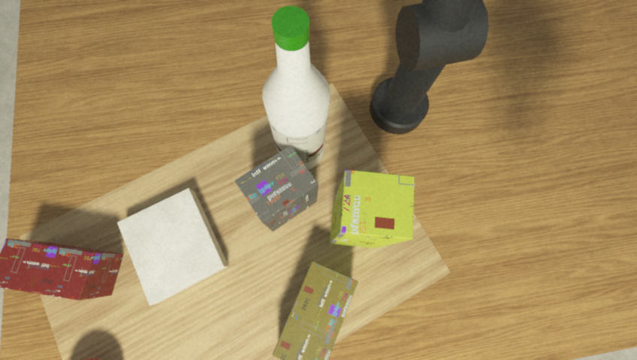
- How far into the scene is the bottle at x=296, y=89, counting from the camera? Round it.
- Its depth is about 0.33m.
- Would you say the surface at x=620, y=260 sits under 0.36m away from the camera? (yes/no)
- No.
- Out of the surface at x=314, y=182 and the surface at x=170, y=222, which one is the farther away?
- That's the surface at x=170, y=222.
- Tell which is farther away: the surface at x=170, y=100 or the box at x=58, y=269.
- The farther one is the surface at x=170, y=100.
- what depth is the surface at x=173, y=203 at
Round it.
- It's roughly 0.50m from the lens.
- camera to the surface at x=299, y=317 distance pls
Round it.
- About 0.42m from the camera.
